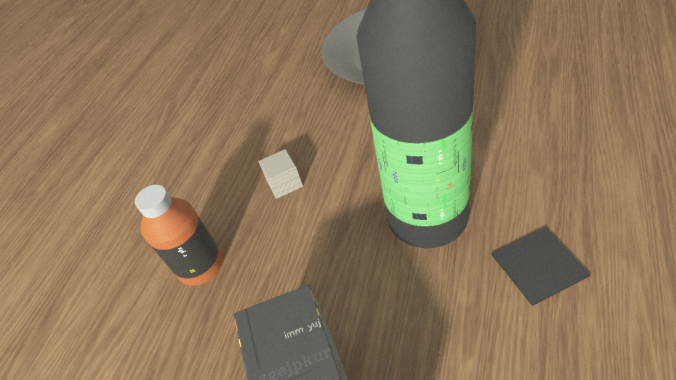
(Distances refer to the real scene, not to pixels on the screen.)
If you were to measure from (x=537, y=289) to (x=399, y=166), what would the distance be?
17.8 cm

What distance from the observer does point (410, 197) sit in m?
0.457

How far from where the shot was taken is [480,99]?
0.646m

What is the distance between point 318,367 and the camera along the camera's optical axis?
35.0 cm

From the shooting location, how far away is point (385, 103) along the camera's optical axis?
0.381 metres

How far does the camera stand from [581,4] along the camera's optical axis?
738 mm

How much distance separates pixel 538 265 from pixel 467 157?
0.134 m

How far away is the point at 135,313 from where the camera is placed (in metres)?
0.528

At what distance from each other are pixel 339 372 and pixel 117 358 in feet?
0.894

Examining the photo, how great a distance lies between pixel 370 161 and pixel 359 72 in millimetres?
172

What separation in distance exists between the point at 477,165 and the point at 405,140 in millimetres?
205

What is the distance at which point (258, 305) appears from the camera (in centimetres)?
39.1

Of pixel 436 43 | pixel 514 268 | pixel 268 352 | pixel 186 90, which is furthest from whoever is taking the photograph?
pixel 186 90

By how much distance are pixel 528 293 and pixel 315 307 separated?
0.693 feet

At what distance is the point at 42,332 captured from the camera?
1.749ft

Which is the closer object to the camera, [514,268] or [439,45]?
[439,45]

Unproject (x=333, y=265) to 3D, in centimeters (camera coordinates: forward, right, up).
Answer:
(52.3, -0.4, -8.0)

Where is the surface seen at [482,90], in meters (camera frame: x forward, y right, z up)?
(0.656, 0.191, 0.132)

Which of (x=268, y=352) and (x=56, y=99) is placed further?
(x=56, y=99)

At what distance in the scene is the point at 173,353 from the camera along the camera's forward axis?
49.1 cm

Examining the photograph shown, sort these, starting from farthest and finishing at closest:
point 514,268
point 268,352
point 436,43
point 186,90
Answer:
point 186,90
point 514,268
point 268,352
point 436,43

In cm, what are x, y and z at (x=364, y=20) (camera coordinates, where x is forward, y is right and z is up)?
(35.9, 1.9, 12.3)
